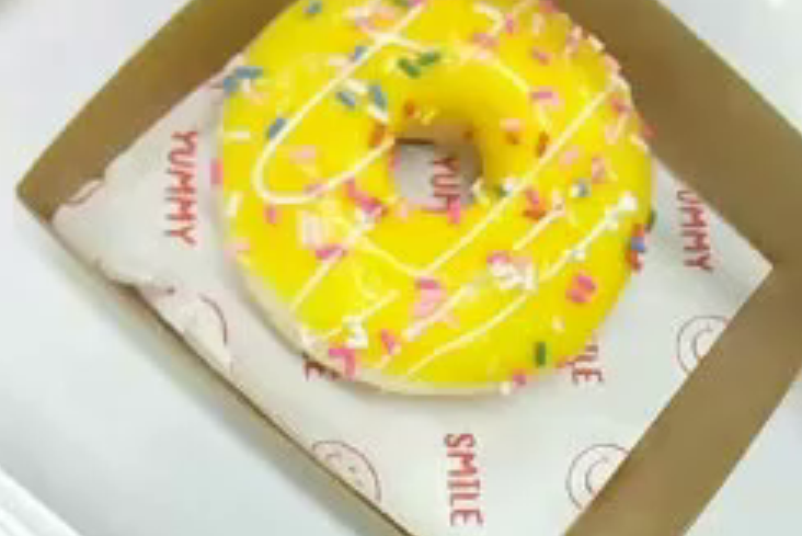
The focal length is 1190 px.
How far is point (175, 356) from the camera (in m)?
0.248
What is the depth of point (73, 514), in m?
0.236
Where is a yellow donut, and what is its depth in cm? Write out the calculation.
Position in the image: (474, 294)
Opposite edges: (225, 177), (649, 177)
Size in the image = 649 − 225 = 424 px
Actual size ≈ 8.7 cm
Distance = focal length × actual size ÷ size in the image = 1190 × 8.7 ÷ 424 = 24.4 cm
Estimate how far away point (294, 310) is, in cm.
22.9
